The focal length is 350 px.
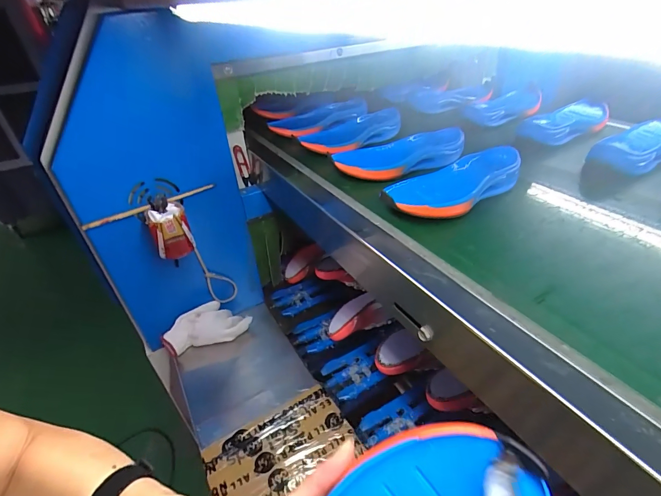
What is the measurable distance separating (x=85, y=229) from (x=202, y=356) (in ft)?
1.192

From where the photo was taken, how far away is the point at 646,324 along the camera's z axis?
0.322m

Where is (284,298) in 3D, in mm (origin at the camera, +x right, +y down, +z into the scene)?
(-121, 133, 934)

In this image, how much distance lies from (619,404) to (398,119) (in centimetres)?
60.1

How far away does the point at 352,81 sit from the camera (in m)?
0.740

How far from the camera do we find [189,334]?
76.4cm

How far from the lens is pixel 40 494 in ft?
0.903

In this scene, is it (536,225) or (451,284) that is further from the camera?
(536,225)

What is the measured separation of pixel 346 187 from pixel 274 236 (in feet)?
1.129

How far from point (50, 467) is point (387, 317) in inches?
25.27

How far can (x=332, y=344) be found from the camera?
0.837 m

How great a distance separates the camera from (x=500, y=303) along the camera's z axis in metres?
0.351

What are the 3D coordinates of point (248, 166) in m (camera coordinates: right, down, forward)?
(-0.170, -0.168, 0.734)

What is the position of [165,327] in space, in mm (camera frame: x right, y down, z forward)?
(-361, 175, 777)

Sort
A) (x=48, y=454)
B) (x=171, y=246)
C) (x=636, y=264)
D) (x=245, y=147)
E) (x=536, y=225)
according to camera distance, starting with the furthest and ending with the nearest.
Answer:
1. (x=245, y=147)
2. (x=171, y=246)
3. (x=536, y=225)
4. (x=636, y=264)
5. (x=48, y=454)

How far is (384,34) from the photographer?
71.3 centimetres

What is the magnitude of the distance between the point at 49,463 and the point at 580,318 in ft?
1.557

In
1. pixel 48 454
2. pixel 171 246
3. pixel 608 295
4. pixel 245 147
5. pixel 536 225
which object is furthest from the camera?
pixel 245 147

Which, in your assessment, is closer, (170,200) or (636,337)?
(636,337)

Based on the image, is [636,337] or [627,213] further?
[627,213]

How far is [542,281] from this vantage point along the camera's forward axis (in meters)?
0.376

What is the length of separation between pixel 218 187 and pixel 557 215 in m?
0.563

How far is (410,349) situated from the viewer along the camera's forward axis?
2.244 feet
